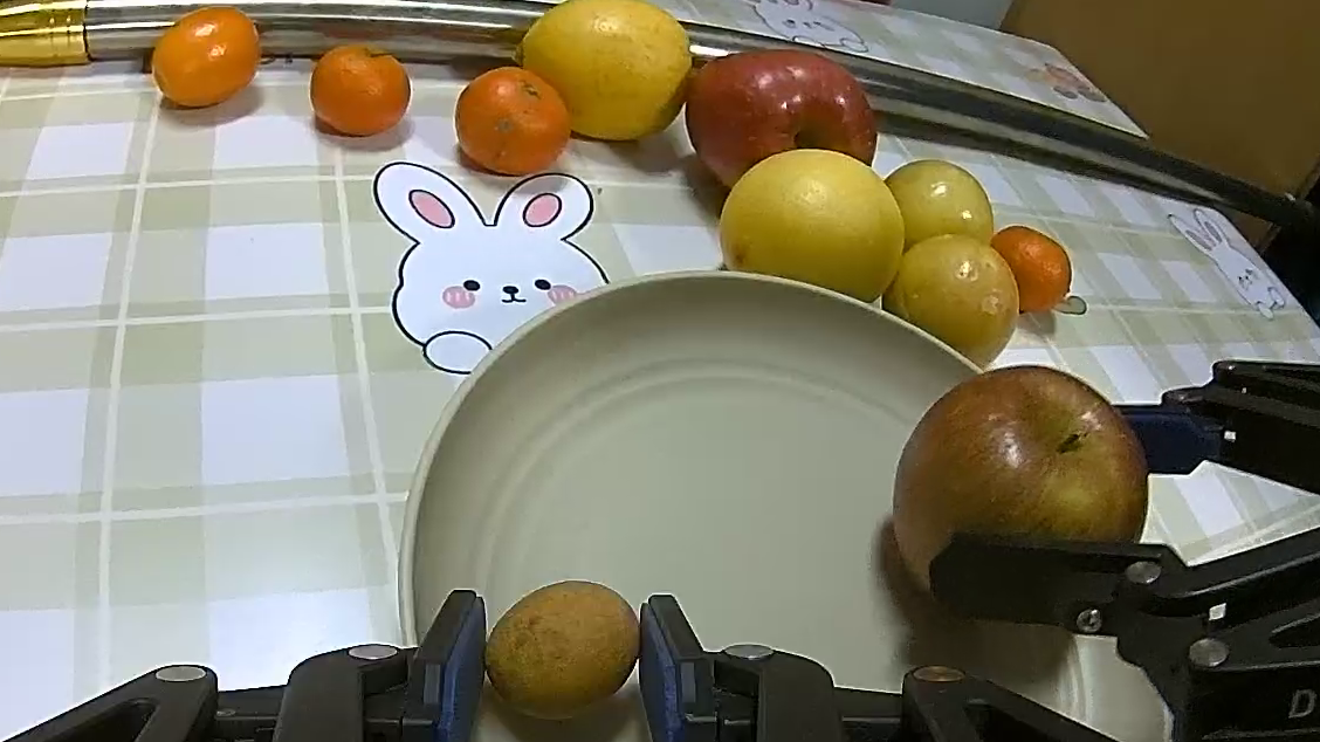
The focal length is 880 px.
**Question:** Of the small orange at (510, 121) and the lemon at (614, 56), which object has the smaller physical size?
**Answer:** small orange

**Question:** Reply with right or left: which side of the red apple at (757, 104) is the small orange at (510, 121) on in the image?
**Answer:** left

